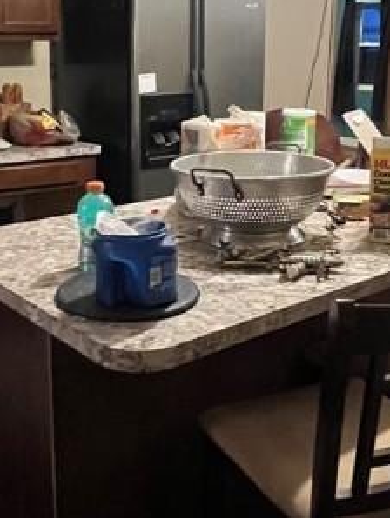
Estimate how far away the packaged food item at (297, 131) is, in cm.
191.2
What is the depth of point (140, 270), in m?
1.18
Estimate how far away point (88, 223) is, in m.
1.48
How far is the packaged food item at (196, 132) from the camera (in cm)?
184.5
